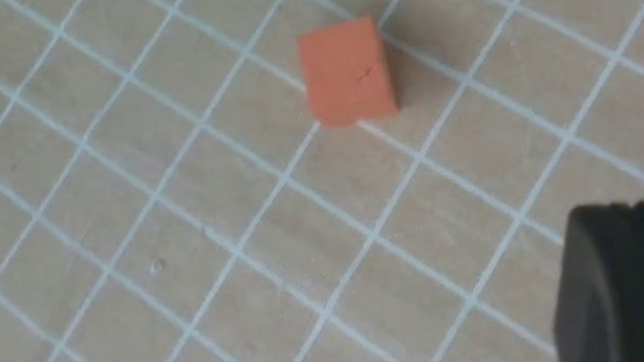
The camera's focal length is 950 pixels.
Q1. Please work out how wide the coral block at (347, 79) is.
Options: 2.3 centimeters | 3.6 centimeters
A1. 3.6 centimeters

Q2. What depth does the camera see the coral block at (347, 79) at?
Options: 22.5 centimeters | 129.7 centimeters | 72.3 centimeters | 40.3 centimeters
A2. 40.3 centimeters

